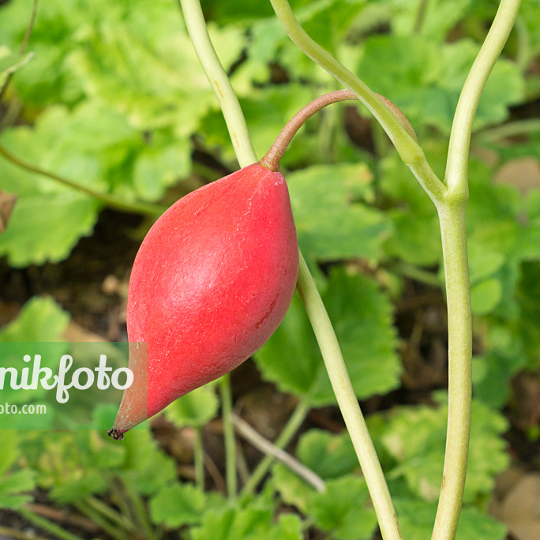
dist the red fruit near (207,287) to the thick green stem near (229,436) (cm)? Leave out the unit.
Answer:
11.9
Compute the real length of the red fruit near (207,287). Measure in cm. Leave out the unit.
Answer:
5.1
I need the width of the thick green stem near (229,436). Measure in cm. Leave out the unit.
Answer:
0.3
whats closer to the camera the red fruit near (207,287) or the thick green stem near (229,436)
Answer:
red fruit
